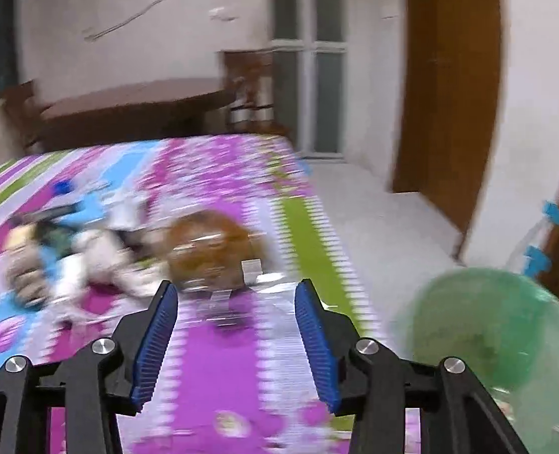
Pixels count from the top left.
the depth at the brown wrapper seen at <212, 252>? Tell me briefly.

Its depth is about 0.24 m.

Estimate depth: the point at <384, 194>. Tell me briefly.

I'd estimate 2.15 m.

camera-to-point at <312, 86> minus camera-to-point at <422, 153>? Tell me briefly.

Depth difference is 0.33 m.

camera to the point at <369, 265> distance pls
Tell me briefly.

About 1.47 m from the camera.

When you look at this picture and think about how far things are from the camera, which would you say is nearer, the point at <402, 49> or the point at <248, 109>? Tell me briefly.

The point at <402, 49> is in front.

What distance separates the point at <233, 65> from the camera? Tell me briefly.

The camera is 2.03 m from the point at <233, 65>.

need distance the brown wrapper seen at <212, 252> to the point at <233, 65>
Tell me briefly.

approx 2.17 m

